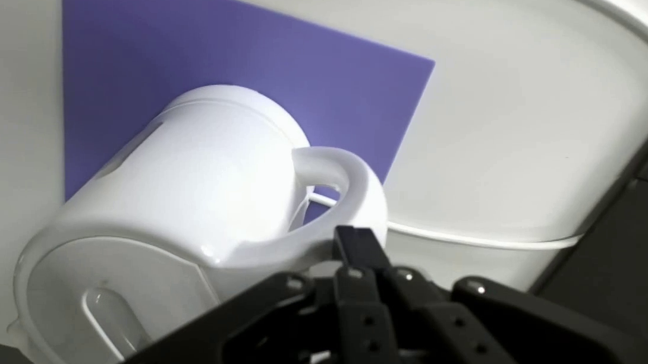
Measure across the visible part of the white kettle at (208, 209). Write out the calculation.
True size ~ 18.3 cm
Opposite edges: (19, 315), (321, 147)
Size in the image = sqrt((321 - 19)**2 + (315 - 147)**2) = 346 px
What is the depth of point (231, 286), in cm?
17.5
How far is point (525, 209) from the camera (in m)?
0.33
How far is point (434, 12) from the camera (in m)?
0.27
